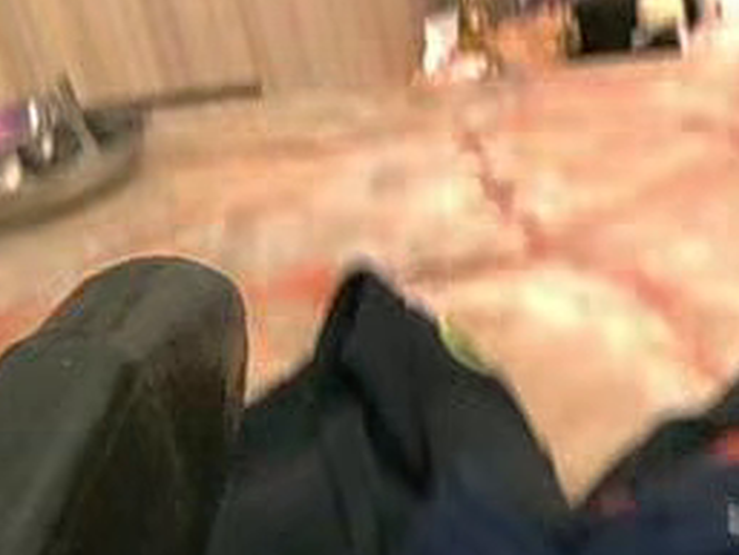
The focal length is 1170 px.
The real-world distance between the surface at 7,498 and the surface at 219,87 is approximately 101.6 cm.
A straight line from the surface at 50,205 to the surface at 720,127 would be 44.0 cm long.
Of the surface at 450,346 and the surface at 720,127, the one in front from the camera's view is the surface at 450,346.
The z-distance from the camera to the surface at 219,87 is 105.8 cm.
